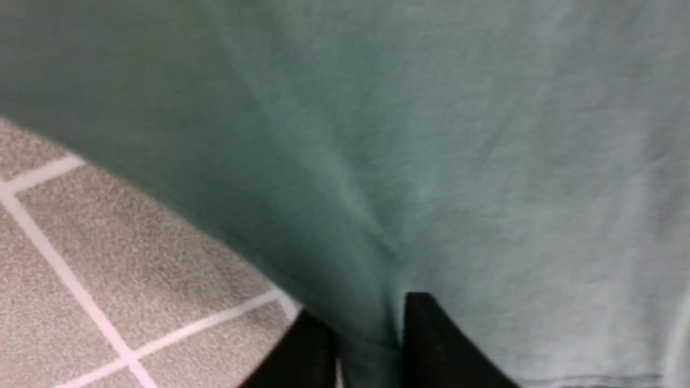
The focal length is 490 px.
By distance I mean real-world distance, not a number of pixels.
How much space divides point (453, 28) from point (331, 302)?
0.210ft

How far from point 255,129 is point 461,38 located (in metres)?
0.047

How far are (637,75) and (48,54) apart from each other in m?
0.125

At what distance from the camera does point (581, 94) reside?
11.5 cm

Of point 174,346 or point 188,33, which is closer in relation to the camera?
point 188,33

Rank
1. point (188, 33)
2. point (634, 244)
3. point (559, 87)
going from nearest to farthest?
point (188, 33) → point (559, 87) → point (634, 244)

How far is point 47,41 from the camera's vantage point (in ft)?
0.282

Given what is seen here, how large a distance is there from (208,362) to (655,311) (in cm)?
13.5

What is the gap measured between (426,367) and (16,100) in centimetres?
9.0

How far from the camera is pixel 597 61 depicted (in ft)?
0.368

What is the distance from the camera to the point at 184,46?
91mm

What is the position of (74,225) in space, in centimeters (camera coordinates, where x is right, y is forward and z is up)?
(-6.1, 10.7, -0.5)

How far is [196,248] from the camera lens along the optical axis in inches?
4.40

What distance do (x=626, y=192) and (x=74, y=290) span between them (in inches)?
5.50

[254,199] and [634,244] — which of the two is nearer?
[254,199]

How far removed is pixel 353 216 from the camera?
0.115m

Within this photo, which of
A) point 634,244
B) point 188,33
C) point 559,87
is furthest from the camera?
point 634,244

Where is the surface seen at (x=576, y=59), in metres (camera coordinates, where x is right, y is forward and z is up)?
(0.050, 0.111, 0.032)

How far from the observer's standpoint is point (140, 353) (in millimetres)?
122

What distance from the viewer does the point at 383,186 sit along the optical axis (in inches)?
4.49

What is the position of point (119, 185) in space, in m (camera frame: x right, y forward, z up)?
(-0.049, 0.103, 0.004)

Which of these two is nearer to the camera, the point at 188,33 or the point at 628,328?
the point at 188,33

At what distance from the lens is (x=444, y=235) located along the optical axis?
0.123 metres
